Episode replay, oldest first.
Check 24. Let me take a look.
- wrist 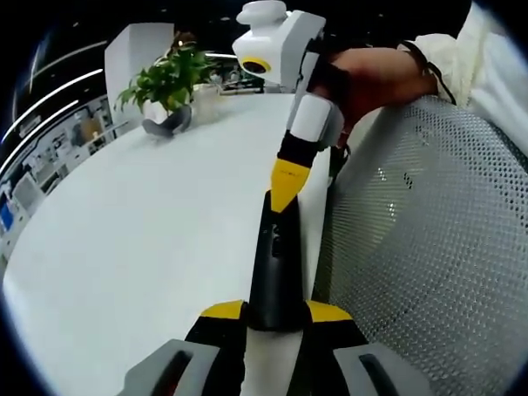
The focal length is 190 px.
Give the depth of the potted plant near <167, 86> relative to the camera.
473 millimeters

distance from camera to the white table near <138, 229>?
195 millimeters

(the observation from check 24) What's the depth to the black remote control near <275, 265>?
127 millimeters

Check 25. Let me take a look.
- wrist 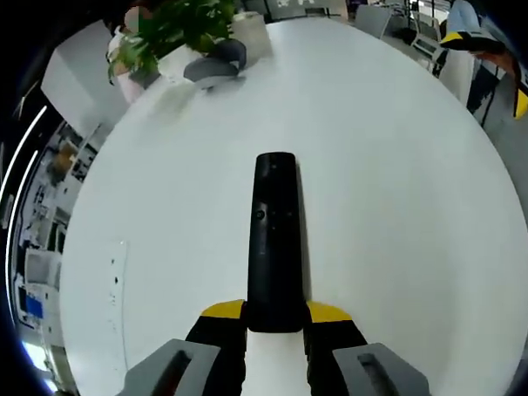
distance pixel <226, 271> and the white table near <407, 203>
184 millimeters

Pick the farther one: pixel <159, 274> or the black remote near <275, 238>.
pixel <159, 274>

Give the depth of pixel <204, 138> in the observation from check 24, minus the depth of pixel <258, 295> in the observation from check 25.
331 millimeters

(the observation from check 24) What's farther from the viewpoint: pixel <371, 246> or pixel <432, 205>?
pixel <371, 246>

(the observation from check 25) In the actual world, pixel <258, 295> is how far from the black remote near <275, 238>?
41 millimeters

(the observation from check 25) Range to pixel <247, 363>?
112 millimeters

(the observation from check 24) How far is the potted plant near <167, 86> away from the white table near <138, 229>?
526 millimeters

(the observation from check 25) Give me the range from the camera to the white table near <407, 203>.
135 millimeters

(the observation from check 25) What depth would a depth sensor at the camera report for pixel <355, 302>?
114 millimeters

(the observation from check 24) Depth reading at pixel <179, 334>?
101 millimeters

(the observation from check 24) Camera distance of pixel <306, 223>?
179 millimeters

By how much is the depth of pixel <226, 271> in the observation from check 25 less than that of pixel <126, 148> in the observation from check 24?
359 millimeters

